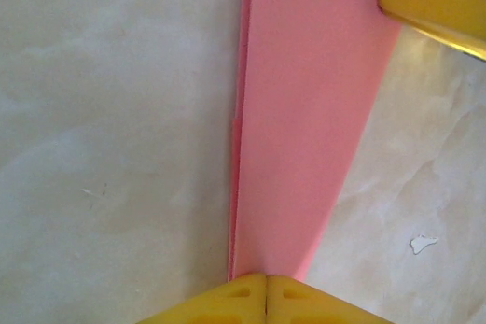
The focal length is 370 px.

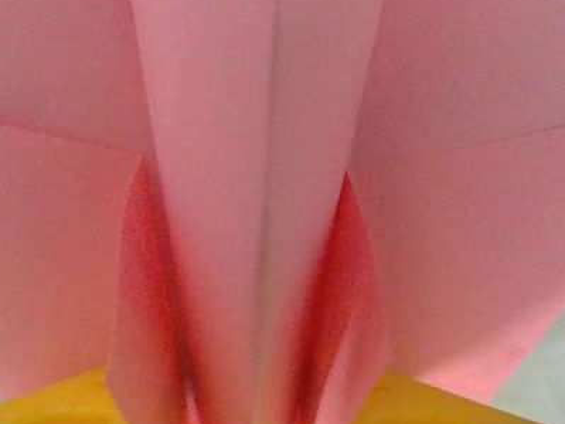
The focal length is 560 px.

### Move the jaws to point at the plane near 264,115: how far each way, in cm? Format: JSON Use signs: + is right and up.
{"right_cm": 0.2, "up_cm": 4.9}

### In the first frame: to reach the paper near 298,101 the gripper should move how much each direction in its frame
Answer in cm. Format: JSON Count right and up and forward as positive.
{"right_cm": 0.7, "up_cm": 4.6, "forward_cm": 1.6}

